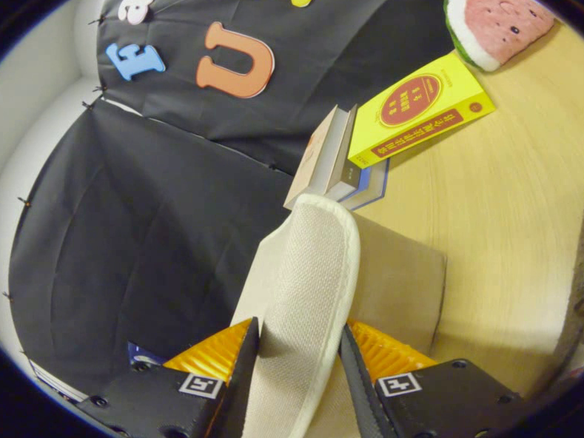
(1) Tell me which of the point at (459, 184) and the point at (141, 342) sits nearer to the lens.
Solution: The point at (459, 184)
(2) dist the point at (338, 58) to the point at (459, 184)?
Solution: 56.1 cm
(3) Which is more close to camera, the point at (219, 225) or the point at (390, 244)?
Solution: The point at (390, 244)
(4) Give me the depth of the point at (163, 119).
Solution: 101.7 cm
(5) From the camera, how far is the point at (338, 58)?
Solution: 52.1 cm
